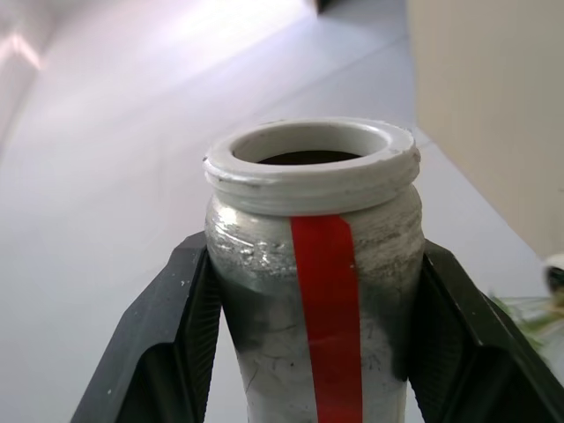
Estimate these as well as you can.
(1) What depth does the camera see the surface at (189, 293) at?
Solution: About 0.065 meters.
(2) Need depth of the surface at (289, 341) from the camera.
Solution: About 0.069 meters.
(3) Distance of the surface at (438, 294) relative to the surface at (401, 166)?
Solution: About 0.026 meters.
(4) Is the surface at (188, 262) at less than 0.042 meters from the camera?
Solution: No.
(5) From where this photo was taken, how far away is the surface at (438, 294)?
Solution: About 0.066 meters.
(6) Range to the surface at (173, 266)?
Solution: About 0.073 meters.
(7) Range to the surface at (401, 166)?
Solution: About 0.061 meters.
